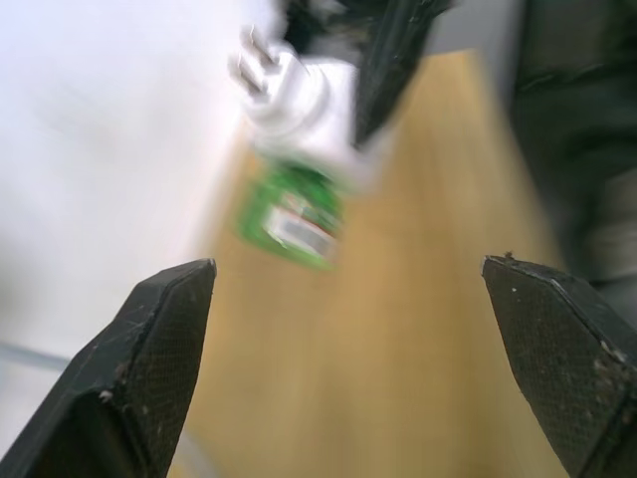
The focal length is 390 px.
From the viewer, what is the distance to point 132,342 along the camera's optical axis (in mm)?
62

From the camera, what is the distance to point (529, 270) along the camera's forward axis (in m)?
0.082

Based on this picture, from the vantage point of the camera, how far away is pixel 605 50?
0.848m

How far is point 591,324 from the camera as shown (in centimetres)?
6.4

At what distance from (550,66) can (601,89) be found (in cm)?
12.4

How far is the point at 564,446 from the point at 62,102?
0.291 meters

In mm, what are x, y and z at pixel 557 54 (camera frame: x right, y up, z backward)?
(531, 406, -861)

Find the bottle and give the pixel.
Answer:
[293, 213]

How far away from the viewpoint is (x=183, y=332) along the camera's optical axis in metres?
0.078

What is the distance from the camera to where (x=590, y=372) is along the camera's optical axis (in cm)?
6.3

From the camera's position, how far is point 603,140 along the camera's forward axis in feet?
2.825

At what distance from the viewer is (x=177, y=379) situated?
0.074m

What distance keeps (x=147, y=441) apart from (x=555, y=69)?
106.3 centimetres

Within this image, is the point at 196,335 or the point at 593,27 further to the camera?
the point at 593,27

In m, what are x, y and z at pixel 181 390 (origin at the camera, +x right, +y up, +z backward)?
(-0.026, -0.030, -0.076)

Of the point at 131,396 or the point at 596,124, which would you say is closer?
the point at 131,396

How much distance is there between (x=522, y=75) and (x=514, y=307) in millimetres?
974

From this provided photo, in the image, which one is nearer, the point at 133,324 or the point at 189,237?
the point at 133,324
